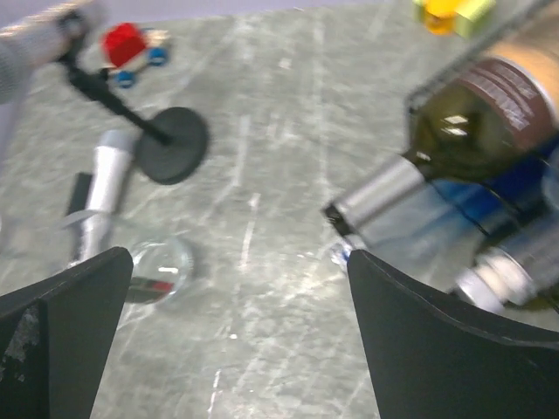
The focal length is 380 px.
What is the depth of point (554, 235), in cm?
22.3
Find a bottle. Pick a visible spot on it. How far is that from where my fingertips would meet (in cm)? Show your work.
Where the fingertips would meet: pixel (236, 255), depth ~ 14.9 cm
Bottle: pixel (539, 78), depth ~ 22.5 cm
Ahead = object depth - fingertip depth = 22.5 - 14.9 = 7.6 cm
Right of the fingertips ~ 17.9 cm
Down from the fingertips ~ -9.6 cm
Total distance = sqrt(ahead**2 + right**2 + down**2) = sqrt(7.6**2 + 17.9**2 + (-9.6)**2) = 21.7 cm
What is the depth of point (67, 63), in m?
0.370
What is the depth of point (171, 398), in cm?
44.7
